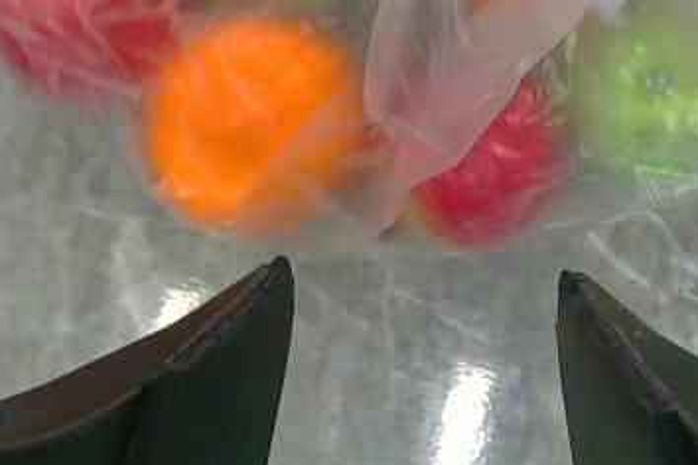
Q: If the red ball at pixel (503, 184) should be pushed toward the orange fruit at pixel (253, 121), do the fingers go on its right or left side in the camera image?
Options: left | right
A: right
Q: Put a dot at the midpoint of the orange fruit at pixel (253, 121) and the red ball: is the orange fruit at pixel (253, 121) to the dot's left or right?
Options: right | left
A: left
